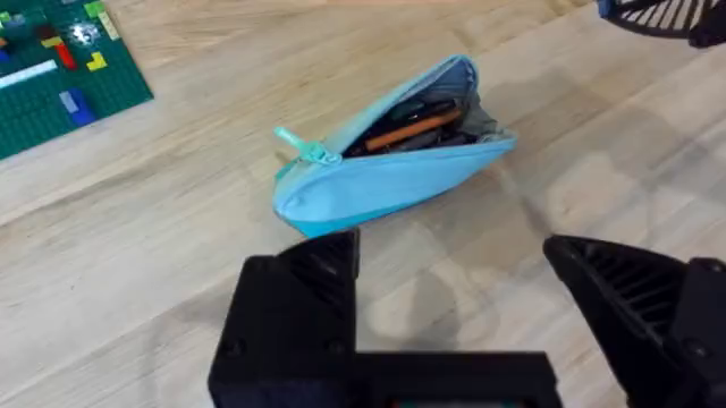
> in the picture how much farther away pixel column 608, row 73 is than pixel column 201, row 84
A: 5.8 cm B: 19.5 cm C: 35.7 cm D: 10.6 cm
D: 10.6 cm
> in the picture how much farther away pixel column 433, row 218 is than pixel column 76, row 265
A: 12.5 cm B: 21.4 cm C: 7.3 cm
C: 7.3 cm
> Depth reading at pixel column 498, row 336?
A: 143.1 cm B: 41.5 cm C: 77.1 cm
B: 41.5 cm
